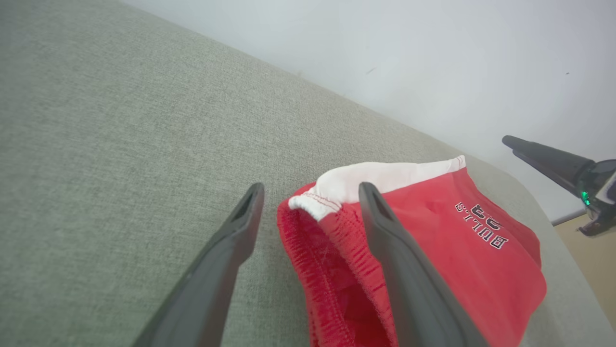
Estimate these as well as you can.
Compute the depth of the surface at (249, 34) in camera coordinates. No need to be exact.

41 centimeters

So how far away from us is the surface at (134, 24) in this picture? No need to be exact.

20 centimeters

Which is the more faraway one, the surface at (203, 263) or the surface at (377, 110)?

the surface at (377, 110)

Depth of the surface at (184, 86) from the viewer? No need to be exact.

18 centimeters

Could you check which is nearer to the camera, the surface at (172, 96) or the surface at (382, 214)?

the surface at (382, 214)

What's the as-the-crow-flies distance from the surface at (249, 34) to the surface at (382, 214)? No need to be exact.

45 centimeters

